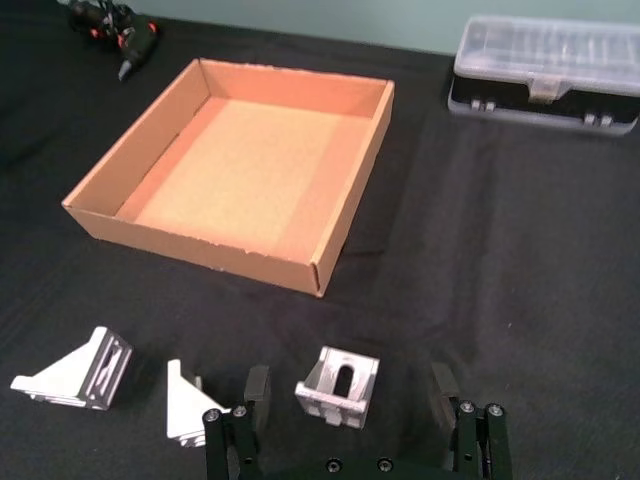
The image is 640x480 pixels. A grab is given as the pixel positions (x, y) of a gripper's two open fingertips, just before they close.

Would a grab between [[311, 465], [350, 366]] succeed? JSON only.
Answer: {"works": true}

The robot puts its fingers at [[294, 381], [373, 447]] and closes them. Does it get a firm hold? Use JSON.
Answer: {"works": false, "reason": "blocked"}

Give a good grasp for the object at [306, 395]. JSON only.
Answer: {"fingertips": [[325, 439], [340, 388]]}

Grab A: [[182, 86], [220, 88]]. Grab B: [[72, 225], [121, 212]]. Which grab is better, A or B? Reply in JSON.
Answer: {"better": "B", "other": "finger_hits_object"}

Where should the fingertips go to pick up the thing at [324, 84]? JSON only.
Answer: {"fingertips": [[340, 164], [393, 177]]}

